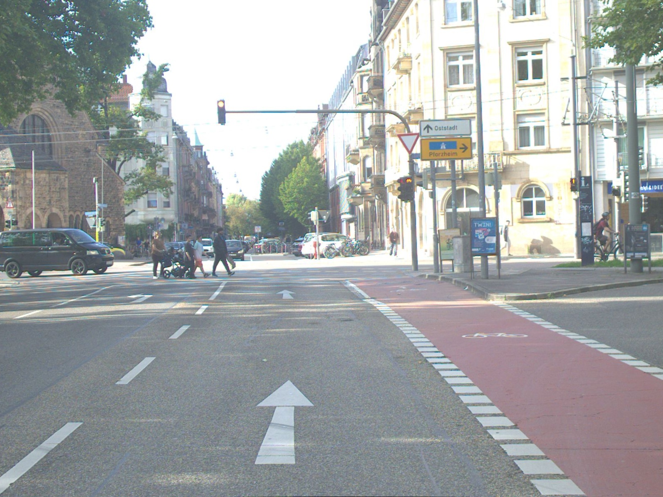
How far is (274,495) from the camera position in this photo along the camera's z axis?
27.4 feet

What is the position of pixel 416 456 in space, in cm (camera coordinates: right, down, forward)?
(58, 141, 970)

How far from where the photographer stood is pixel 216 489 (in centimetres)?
843

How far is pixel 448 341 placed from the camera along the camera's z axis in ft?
61.4

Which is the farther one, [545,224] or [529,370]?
[545,224]

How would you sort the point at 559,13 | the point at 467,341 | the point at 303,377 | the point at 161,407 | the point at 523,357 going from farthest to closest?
the point at 559,13 > the point at 467,341 > the point at 523,357 > the point at 303,377 > the point at 161,407

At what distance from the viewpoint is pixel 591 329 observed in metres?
20.8

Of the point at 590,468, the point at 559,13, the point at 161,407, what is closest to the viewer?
the point at 590,468

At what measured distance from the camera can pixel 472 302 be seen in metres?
27.7

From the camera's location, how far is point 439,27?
7909 cm

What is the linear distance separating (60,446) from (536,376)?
20.3ft

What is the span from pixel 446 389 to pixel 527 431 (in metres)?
2.57

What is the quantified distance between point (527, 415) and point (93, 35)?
3616 centimetres

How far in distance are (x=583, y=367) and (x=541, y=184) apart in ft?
205

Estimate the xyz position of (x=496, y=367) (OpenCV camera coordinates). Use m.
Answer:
(1.81, 1.30, 15.60)

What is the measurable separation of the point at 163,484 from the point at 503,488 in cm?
203

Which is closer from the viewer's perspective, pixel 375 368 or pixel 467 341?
pixel 375 368

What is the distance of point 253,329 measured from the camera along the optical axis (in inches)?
853

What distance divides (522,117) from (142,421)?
67588 millimetres

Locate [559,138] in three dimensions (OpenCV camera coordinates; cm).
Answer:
(1237, -590, 7693)

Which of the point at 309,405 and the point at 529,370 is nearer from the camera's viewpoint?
the point at 309,405

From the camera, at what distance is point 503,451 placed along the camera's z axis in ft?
32.7

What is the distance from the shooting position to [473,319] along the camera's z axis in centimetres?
2304
